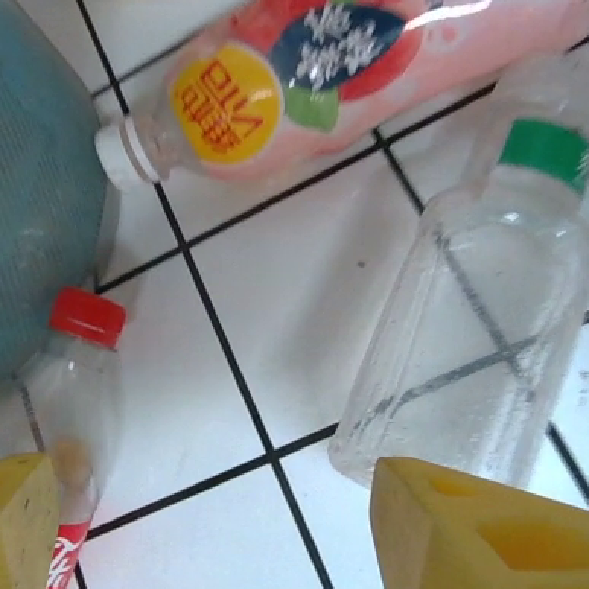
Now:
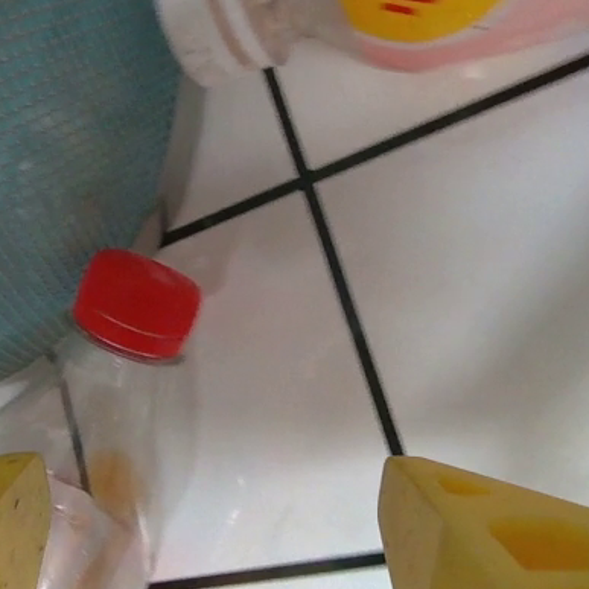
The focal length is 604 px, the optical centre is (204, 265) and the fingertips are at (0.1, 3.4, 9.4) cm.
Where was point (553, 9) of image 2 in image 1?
[287, 150]
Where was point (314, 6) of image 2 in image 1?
[179, 149]
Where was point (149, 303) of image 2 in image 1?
[98, 313]
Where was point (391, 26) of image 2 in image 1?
[217, 159]
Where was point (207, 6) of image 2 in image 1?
[124, 149]
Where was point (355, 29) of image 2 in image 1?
[201, 160]
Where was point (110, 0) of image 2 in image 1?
[69, 146]
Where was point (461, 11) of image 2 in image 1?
[246, 151]
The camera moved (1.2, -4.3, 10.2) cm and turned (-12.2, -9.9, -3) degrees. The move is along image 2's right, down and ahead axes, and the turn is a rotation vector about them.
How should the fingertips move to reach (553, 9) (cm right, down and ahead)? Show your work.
In image 1: (287, 150)
Lens distortion: small
Without the rotation = (287, 150) rotated by (12.2, 9.9, 3) degrees = (417, 8)
Shift in x = 417 - 553 = -136 px
Pixels from centre = 417 - 204 = 213 px
Depth = (focal length * move right - pixels from centre * move ahead) / shift = (604 * 1.2 - 213 * 10.2) / (-136) = (724.8 - 2172.6) / (-136) = -1447.8 / (-136) = 10.6 cm
Right of the camera = (x - centre x) * depth / focal length = (553 - 204) * 10.6 / 604 = 6.1 cm
Down from the camera = (y - centre y) * depth / focal length = (9 - 265) * 10.6 / 604 = -4.5 cm
Offset = (right, down, depth) - fingertips = (6.1, -4.5, 10.6) - (0.1, 3.4, 9.4) = (6.0, -7.9, 1.2) cm
Is that point where the fingertips would close? no
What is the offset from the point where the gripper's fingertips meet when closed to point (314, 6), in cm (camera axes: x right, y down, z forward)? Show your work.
In image 1: (179, 149)
Lens distortion: small
Without the rotation = (179, 149) rotated by (12.2, 9.9, 3) degrees = (296, 7)
Shift in x = 296 - 314 = -18 px
Pixels from centre = 296 - 204 = 92 px
Depth = (focal length * move right - pixels from centre * move ahead) / shift = (604 * 1.2 - 92 * 10.2) / (-18) = (724.8 - 938.4) / (-18) = -213.6 / (-18) = 11.9 cm
Right of the camera = (x - centre x) * depth / focal length = (314 - 204) * 11.9 / 604 = 2.2 cm
Down from the camera = (y - centre y) * depth / focal length = (6 - 265) * 11.9 / 604 = -5.1 cm
Offset = (right, down, depth) - fingertips = (2.2, -5.1, 11.9) - (0.1, 3.4, 9.4) = (2.1, -8.5, 2.5) cm
Is that point where the fingertips would close? no
